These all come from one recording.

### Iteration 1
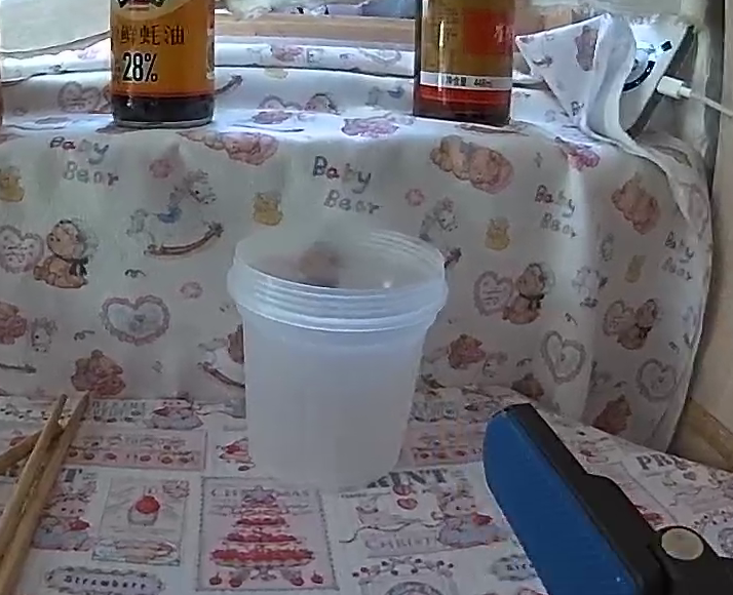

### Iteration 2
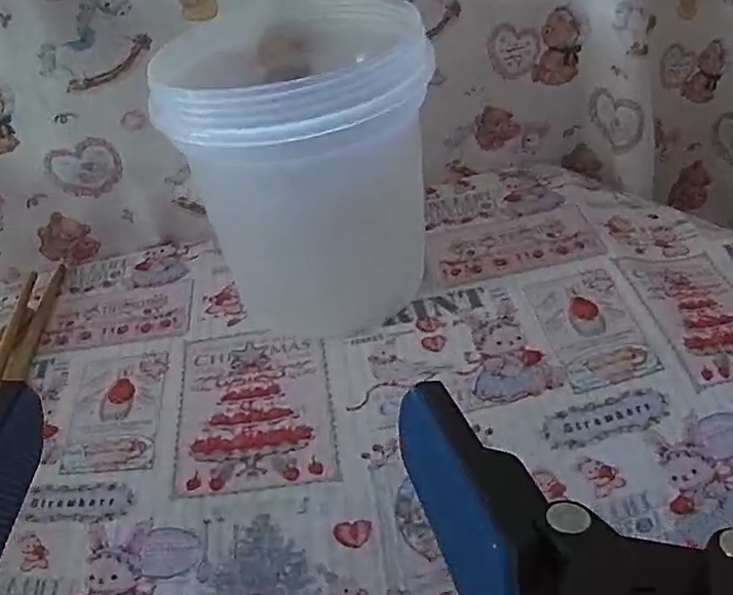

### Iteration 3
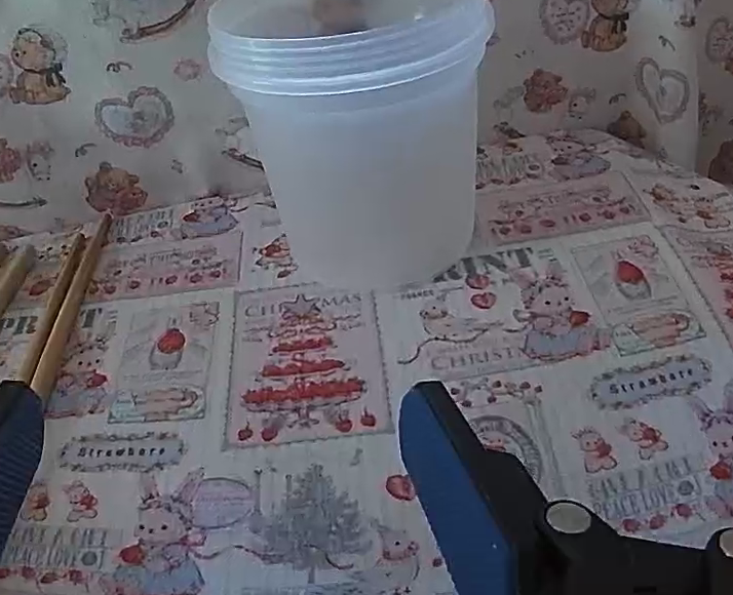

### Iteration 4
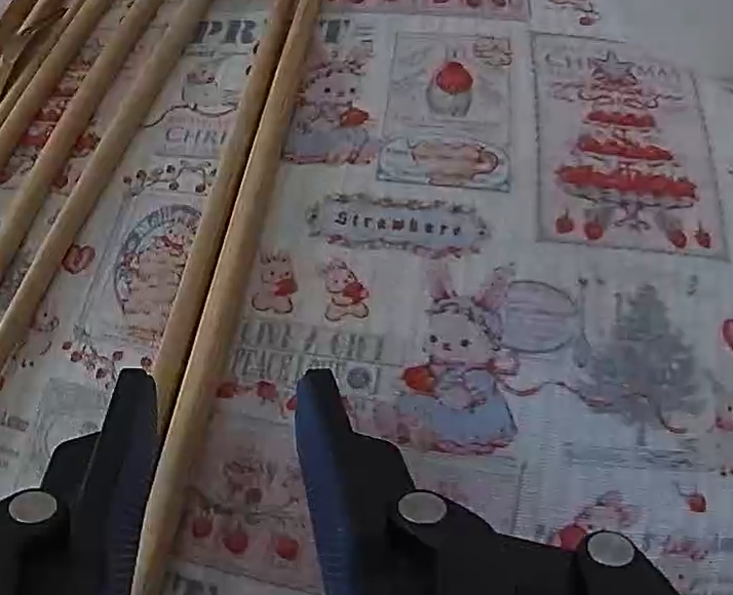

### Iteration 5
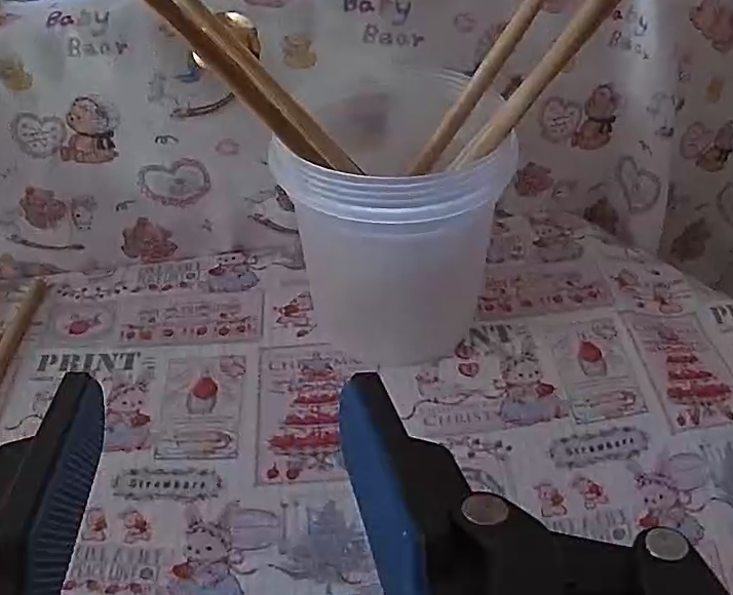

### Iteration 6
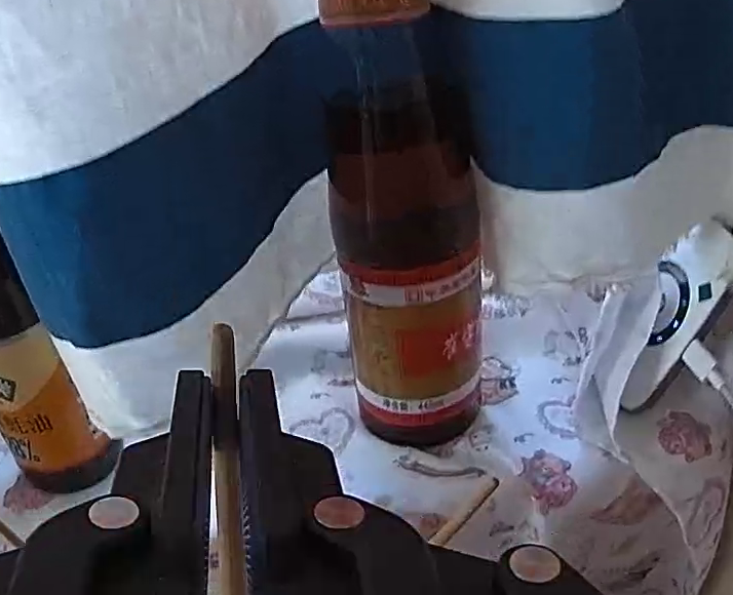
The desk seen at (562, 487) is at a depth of 10.8 inches.
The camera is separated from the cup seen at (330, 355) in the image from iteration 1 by 9.7 inches.
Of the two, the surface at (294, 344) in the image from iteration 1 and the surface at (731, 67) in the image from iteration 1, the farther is the surface at (731, 67) in the image from iteration 1.
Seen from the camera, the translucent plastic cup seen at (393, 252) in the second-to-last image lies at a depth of 8.9 inches.
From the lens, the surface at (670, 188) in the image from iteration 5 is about 14.0 inches away.
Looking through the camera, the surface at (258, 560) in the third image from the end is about 5.0 inches away.
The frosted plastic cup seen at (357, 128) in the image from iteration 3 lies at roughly 6.9 inches from the camera.
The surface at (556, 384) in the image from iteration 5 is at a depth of 10.6 inches.
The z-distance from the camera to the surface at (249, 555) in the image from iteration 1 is 9.4 inches.
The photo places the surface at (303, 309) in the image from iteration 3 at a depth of 9.2 inches.
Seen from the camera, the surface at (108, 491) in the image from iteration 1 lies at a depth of 10.2 inches.
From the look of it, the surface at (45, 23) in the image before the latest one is 9.1 inches from the camera.
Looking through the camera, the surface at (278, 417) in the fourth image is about 5.5 inches away.
